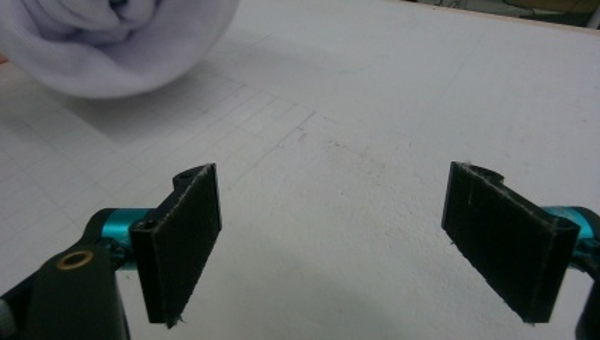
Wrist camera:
| nearer of the towel at 112,48 and the surface at 525,26 | the towel at 112,48 |
| more distant: the surface at 456,257 or the surface at 535,84 | the surface at 535,84 |
| depth reading for the surface at 78,233 | 17.8 centimeters |
| distance camera to the surface at 453,68 | 28.0 centimeters |
| the surface at 409,88 range from camera | 26.1 centimeters |
| depth at the surface at 176,131 | 24.0 centimeters |
| d(the surface at 176,131, the surface at 409,88) | 19.5 centimeters |
